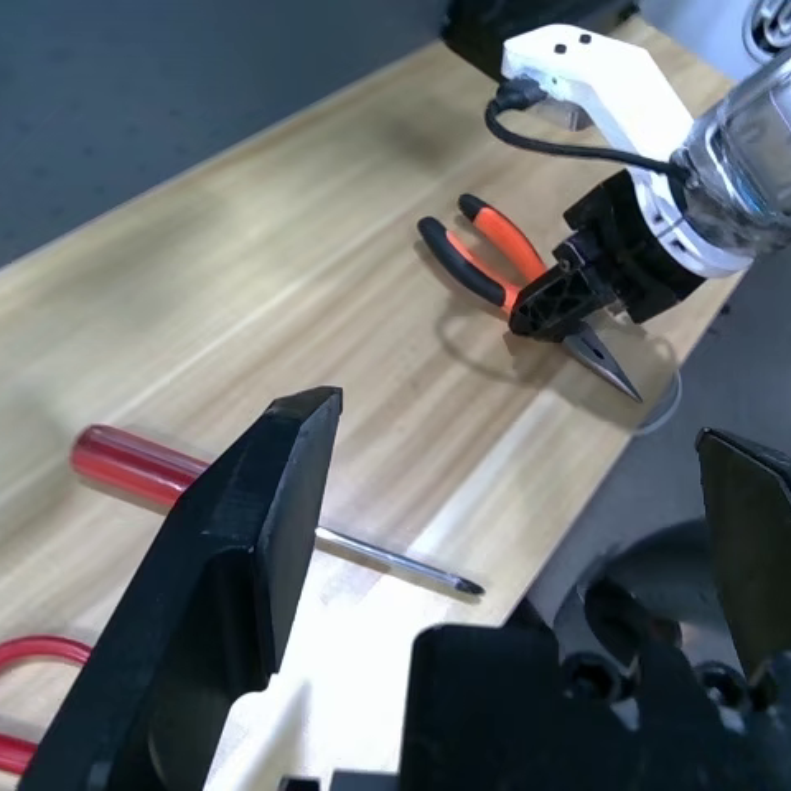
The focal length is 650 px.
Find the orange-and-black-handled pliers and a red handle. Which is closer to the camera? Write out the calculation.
Orange-and-black-handled pliers: at (582, 345), depth ≈ 36.1 cm
Red handle: at (114, 457), depth ≈ 27.1 cm
Compare the depths: 27.1 < 36.1
Closer to the camera: red handle
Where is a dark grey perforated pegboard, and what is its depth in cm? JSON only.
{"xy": [93, 99], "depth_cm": 29.0}
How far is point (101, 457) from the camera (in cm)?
27.0
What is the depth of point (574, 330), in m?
0.357
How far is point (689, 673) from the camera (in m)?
0.063
